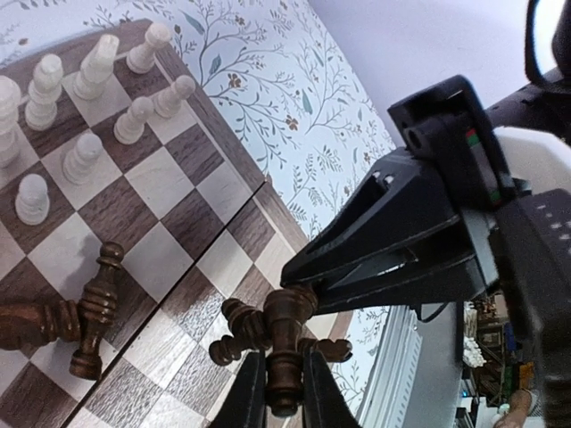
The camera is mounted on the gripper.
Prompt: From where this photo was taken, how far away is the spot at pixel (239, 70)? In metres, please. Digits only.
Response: 0.258

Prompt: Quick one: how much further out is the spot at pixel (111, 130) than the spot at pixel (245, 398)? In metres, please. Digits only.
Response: 0.070

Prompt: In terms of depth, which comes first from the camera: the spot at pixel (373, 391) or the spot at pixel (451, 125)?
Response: spot at pixel (451, 125)

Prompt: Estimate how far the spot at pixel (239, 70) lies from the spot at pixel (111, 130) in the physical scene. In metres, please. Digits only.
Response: 0.158

